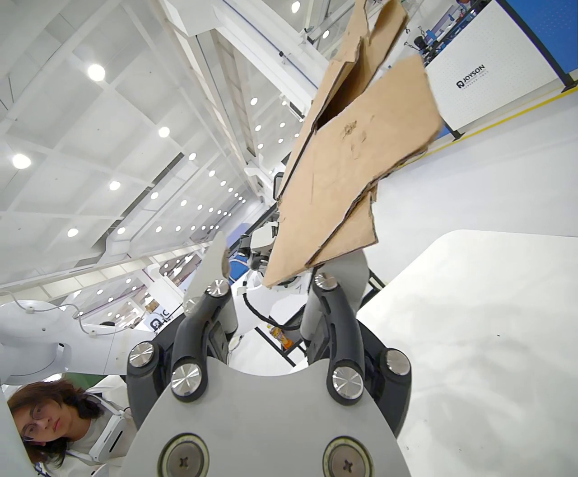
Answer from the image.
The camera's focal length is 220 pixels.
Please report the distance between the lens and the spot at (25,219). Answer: Roughly 301.5 centimetres
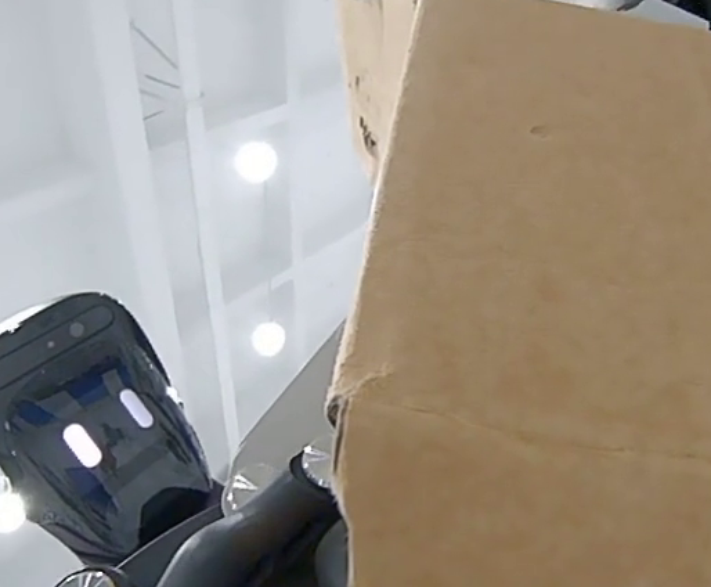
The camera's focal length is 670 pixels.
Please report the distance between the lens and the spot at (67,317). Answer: Roughly 57.2 centimetres
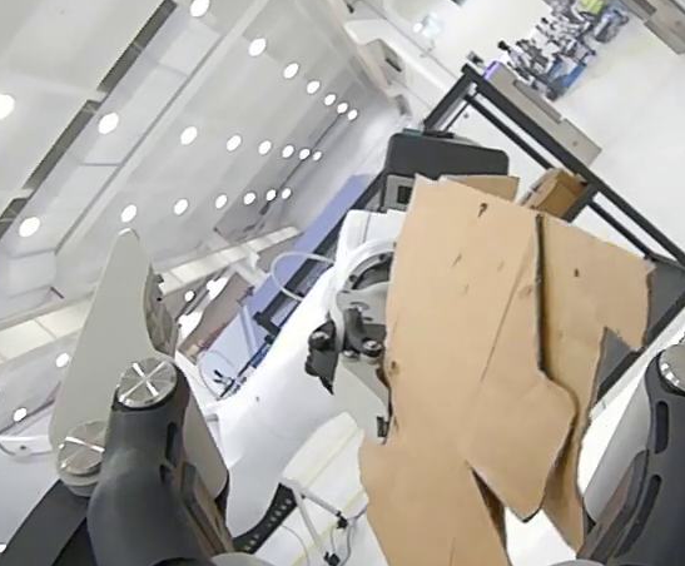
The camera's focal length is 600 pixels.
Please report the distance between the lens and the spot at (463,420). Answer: Roughly 19.0 centimetres
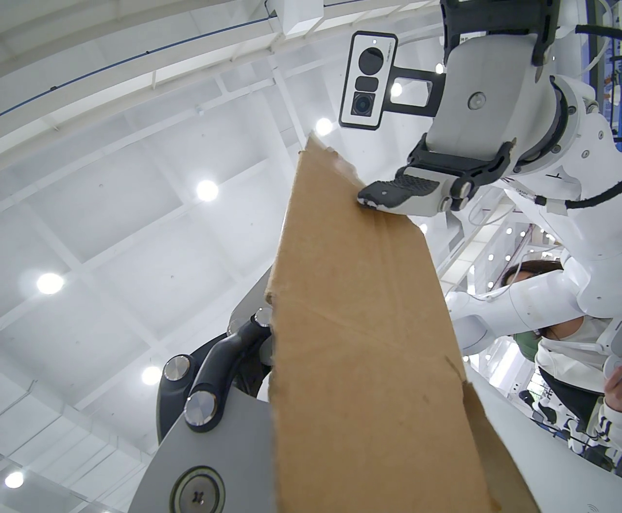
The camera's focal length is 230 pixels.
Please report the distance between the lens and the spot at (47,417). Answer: Roughly 372.0 centimetres
